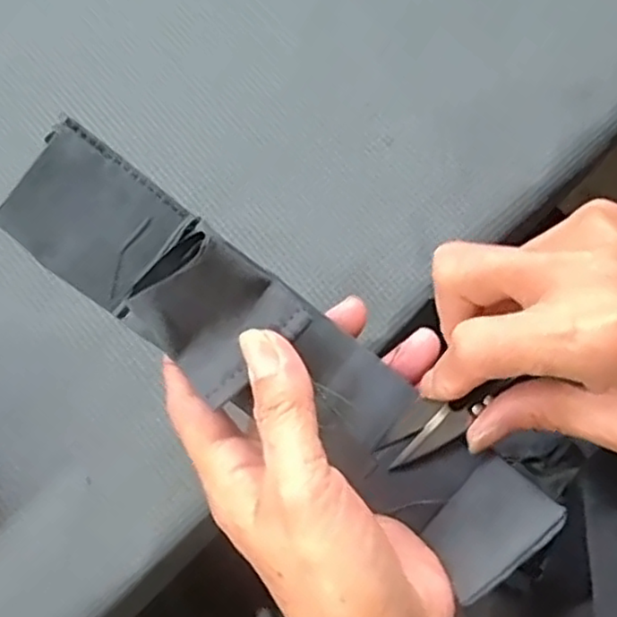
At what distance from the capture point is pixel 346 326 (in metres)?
0.26

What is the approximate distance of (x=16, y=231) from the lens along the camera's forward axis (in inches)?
8.93

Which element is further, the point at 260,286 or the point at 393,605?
the point at 260,286

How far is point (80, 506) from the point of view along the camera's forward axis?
1.104 ft

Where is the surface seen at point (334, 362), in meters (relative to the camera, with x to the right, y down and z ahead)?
(0.009, 0.020, 0.254)

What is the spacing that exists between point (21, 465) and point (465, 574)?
0.748 ft

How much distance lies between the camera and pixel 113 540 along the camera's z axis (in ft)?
1.09

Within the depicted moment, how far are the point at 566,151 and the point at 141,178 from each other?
0.25 metres

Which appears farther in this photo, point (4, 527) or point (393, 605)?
point (4, 527)

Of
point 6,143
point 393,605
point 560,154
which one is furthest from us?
point 6,143

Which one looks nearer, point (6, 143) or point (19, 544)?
point (19, 544)

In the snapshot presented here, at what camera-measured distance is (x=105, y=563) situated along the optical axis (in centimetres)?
33.2

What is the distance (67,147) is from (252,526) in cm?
13.5

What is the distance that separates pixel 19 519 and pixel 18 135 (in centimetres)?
26.2

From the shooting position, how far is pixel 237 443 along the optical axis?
0.24 meters

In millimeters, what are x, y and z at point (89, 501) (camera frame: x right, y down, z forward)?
(-106, 94, 338)

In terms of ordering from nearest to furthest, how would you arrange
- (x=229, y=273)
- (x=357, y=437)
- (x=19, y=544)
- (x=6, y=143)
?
1. (x=229, y=273)
2. (x=357, y=437)
3. (x=19, y=544)
4. (x=6, y=143)

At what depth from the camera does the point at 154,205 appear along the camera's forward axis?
0.24 m

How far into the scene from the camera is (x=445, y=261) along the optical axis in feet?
0.72

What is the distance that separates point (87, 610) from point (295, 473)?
0.19 meters

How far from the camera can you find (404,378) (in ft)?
0.84

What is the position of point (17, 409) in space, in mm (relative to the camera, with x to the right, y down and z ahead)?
(-151, 53, 360)

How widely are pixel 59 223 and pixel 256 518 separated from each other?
0.12m
